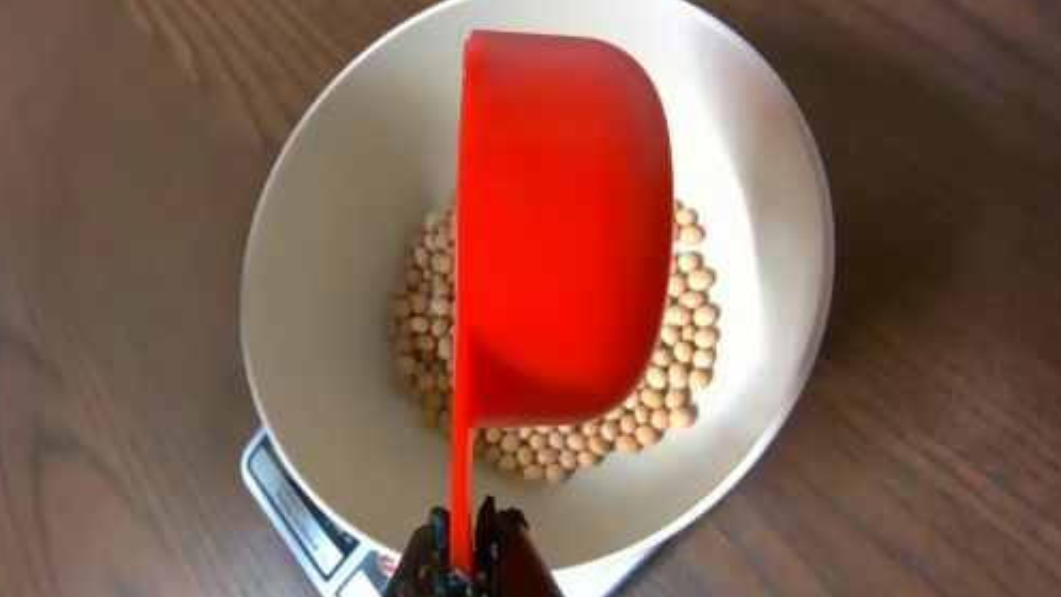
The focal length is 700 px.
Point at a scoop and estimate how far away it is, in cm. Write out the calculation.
Position in the image: (567, 172)
Edges: (458, 303), (664, 307)
Apparent size = sqrt((664 - 458)**2 + (307 - 303)**2) = 206 px
Real size ~ 3.0 cm
Depth = focal length * real size / apparent size = 700 * 3.0 / 206 = 10.2 cm
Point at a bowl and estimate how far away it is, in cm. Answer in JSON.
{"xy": [362, 174], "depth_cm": 24.3}
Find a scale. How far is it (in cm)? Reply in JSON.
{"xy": [349, 568], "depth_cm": 28.7}
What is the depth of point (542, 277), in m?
0.092
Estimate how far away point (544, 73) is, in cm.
10.0
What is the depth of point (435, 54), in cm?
22.3
